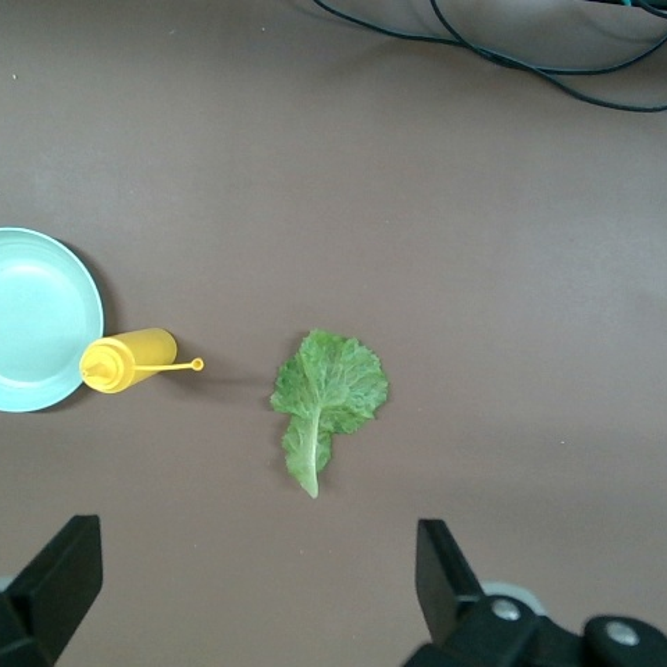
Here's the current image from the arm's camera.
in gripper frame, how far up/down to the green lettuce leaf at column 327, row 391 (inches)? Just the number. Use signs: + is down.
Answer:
1.8
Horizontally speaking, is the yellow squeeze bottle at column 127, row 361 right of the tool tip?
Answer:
no
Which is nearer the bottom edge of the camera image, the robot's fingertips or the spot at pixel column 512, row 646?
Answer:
the spot at pixel column 512, row 646
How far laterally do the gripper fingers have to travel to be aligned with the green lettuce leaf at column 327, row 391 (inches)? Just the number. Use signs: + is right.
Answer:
1.7
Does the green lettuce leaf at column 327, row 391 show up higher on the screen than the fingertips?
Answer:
yes
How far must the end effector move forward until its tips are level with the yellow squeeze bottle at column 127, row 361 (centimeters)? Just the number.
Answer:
29.3
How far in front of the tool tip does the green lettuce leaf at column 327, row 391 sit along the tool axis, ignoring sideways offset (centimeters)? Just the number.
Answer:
40.8
